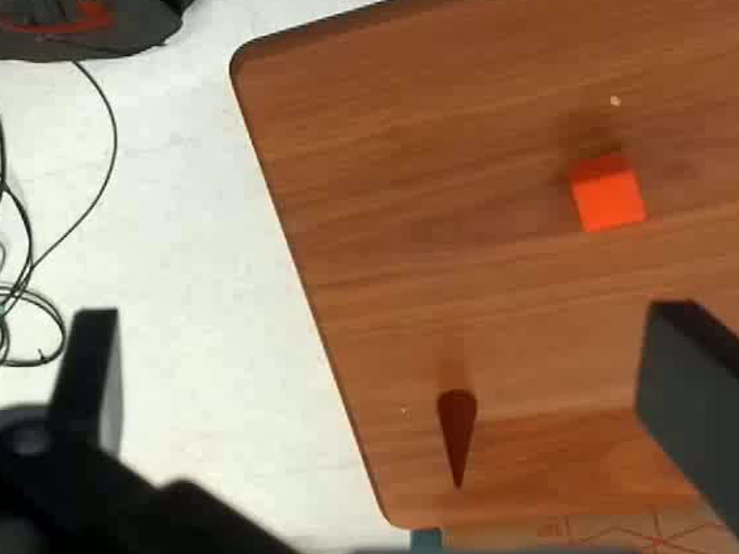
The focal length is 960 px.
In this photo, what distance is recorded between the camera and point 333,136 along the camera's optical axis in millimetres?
557

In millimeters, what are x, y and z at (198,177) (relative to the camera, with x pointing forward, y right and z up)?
(1344, -244, 142)

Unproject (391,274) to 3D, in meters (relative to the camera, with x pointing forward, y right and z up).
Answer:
(0.595, 0.012, 0.002)

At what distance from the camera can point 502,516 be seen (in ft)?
2.229

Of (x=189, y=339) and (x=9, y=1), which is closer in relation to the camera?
(x=9, y=1)

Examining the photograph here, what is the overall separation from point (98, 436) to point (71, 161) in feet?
4.298

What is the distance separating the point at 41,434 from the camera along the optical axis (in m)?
0.115

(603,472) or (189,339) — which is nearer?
(603,472)

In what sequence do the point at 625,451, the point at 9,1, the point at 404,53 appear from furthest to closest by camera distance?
the point at 9,1
the point at 625,451
the point at 404,53

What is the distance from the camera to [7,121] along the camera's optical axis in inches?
52.45

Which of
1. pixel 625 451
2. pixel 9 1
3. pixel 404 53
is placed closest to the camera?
pixel 404 53

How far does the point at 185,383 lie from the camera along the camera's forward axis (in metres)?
1.521

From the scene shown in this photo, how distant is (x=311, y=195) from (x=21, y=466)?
0.475 metres

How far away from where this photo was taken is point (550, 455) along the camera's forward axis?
2.124ft

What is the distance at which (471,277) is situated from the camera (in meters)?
0.590

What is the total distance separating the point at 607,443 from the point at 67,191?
0.978 m

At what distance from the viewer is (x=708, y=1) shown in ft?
1.649

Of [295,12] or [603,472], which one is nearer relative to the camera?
[603,472]

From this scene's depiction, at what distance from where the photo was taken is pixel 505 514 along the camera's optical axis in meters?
0.678

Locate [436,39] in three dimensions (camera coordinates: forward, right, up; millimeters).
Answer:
(524, 35, 128)

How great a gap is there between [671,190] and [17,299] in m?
1.179

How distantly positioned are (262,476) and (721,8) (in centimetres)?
124.2

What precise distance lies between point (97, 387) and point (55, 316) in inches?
56.47
